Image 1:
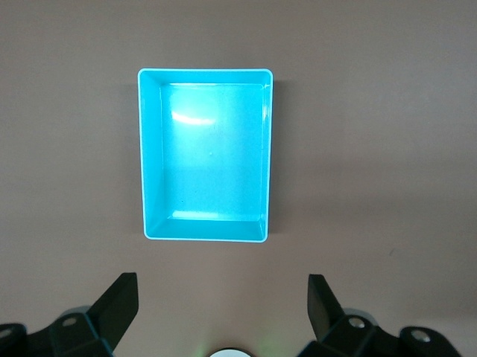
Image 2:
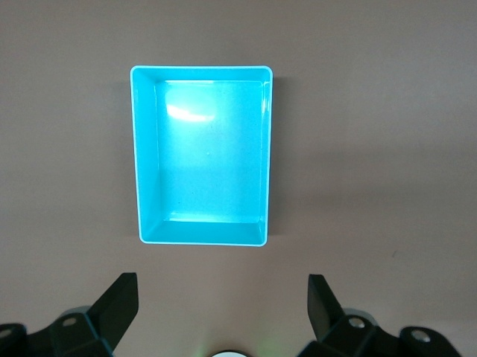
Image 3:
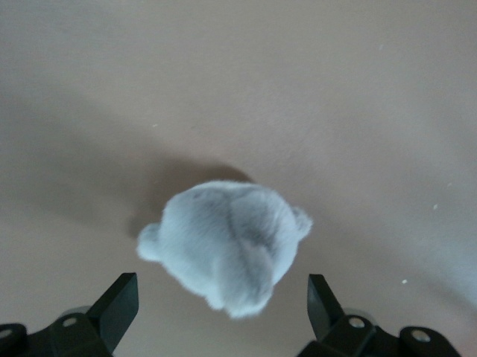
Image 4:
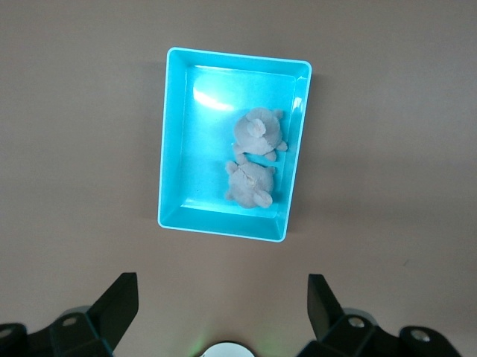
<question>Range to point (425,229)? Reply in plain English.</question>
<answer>Looks like 24.7 inches.</answer>
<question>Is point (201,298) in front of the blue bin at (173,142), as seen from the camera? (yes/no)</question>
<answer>no</answer>
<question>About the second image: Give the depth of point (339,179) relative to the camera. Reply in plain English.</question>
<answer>It's about 24.2 inches away.</answer>
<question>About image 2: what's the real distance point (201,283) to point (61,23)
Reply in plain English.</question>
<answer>Estimated: 24.5 inches.</answer>
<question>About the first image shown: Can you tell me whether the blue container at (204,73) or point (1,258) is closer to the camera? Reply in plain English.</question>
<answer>The blue container at (204,73) is closer.</answer>
